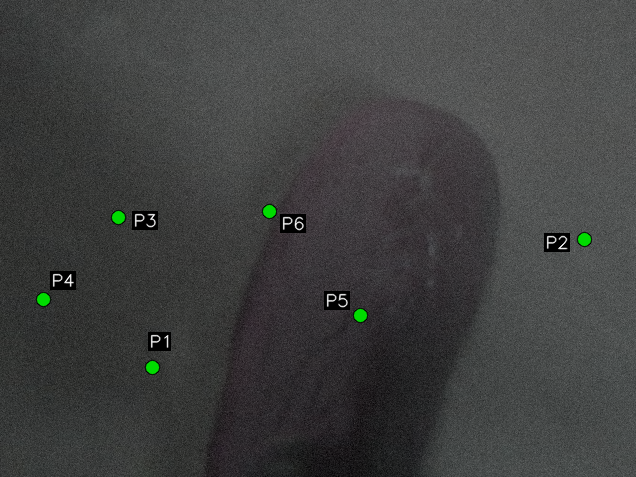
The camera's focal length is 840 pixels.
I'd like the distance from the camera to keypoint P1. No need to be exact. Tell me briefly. 18 cm or so.
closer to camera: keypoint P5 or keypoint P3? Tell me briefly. Keypoint P5 is in front.
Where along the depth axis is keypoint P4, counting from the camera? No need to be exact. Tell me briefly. Around 18 cm.
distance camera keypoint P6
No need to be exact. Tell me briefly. 19 cm, roughly.
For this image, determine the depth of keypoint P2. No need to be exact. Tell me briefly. The depth is 18 cm.
